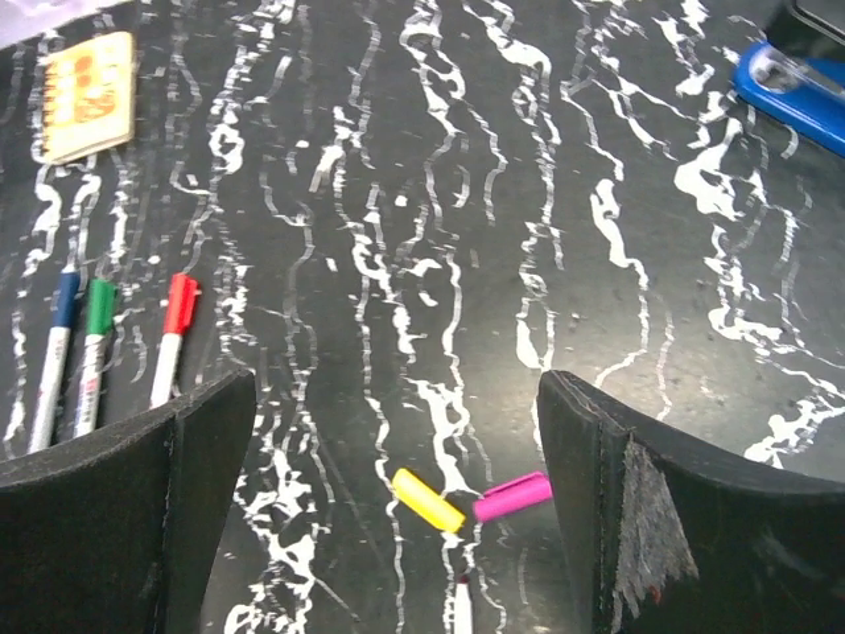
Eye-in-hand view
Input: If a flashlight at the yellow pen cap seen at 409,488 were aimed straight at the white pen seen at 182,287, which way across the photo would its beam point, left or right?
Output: left
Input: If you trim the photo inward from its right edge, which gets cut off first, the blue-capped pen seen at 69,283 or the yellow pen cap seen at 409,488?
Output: the yellow pen cap
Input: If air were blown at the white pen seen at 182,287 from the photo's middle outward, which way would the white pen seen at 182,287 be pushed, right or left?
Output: left
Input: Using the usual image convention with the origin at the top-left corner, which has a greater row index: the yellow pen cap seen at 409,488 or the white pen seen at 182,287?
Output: the yellow pen cap
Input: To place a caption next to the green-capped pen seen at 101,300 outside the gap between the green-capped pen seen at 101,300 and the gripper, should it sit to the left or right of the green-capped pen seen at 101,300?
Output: left
